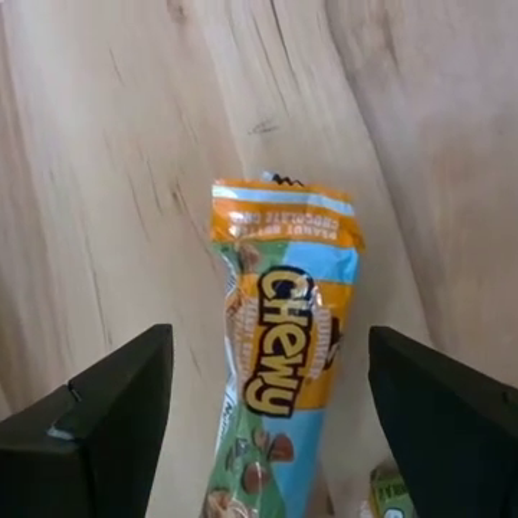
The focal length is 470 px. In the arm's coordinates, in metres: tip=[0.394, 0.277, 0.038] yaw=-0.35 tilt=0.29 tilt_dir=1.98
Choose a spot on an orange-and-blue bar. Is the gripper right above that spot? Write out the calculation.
Orange-and-blue bar: at (285, 317)
Where the gripper would land: (271, 344)
Error right in the image ~ 0.004 m
Error up in the image ~ 0.008 m
Image right, in the arm's axes = (cos(yaw), sin(yaw)) = (cos(-0.35), sin(-0.35)) = (0.939, -0.343)
Image up, in the arm's axes = (-sin(yaw), cos(yaw)) = (0.343, 0.939)
Move = error right * image right + error up * image up = 0.004 * (0.939, -0.343) + 0.008 * (0.343, 0.939) = (0.007, 0.006) m
New position = tip + move = (0.394, 0.277) + (0.007, 0.006) = (0.401, 0.283) m
Distance to move = sqrt(0.007**2 + 0.006**2) = 0.009 m
Lined up (within 0.02 m)? 0.009 < 0.02, so yes
